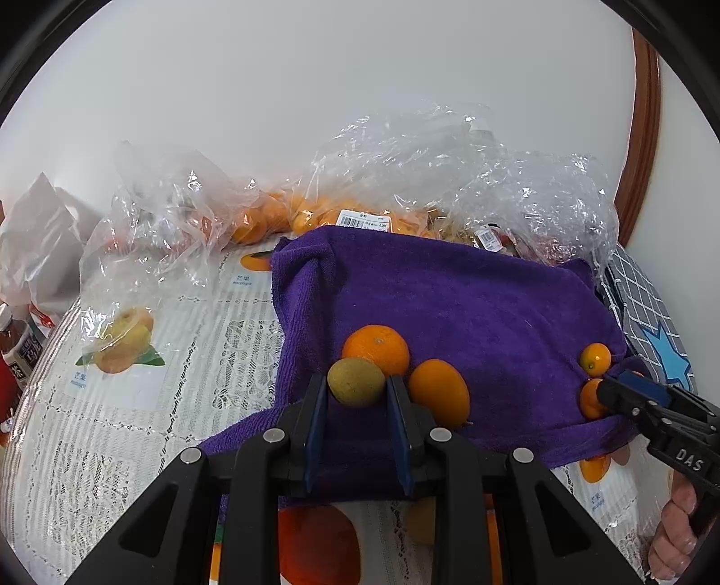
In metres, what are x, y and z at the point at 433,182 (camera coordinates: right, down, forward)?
(0.101, -0.167, 0.322)

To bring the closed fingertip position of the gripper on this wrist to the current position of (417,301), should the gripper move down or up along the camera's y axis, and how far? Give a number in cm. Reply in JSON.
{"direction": "up", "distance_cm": 4.4}

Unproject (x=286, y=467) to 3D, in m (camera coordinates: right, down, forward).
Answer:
(-0.020, 0.045, 0.069)

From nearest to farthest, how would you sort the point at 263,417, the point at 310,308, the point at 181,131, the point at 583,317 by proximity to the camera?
the point at 263,417
the point at 310,308
the point at 583,317
the point at 181,131

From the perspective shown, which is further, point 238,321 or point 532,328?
point 532,328

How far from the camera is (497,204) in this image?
0.31 metres

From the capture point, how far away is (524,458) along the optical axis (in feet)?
0.20

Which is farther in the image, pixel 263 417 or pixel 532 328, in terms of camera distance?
pixel 532 328

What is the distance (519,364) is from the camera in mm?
193

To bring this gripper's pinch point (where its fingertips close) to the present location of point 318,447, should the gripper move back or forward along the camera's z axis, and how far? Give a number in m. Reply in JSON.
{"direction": "back", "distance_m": 0.044}

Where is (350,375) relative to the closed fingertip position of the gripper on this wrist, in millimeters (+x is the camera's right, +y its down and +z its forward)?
(-2, -8, -16)

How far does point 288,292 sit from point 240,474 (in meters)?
0.15

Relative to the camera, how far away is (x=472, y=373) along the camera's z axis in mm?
182

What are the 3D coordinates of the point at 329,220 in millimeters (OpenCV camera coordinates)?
(-29, -101, 295)

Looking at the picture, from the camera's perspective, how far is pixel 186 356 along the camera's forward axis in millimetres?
164

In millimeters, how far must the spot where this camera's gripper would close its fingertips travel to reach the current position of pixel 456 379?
58

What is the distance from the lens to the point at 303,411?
9.1cm

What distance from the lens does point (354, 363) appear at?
11.8 centimetres

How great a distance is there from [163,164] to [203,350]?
0.656ft

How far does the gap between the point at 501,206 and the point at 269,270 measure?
0.30 metres

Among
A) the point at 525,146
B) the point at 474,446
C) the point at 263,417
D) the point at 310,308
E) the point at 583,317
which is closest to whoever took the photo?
the point at 474,446

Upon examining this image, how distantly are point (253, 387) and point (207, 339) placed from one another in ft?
0.18

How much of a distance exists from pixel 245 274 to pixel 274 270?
70 mm

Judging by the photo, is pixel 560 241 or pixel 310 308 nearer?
pixel 310 308

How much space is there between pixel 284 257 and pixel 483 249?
0.20 meters

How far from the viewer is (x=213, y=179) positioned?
23.0 cm

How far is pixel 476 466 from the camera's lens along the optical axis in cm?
6.2
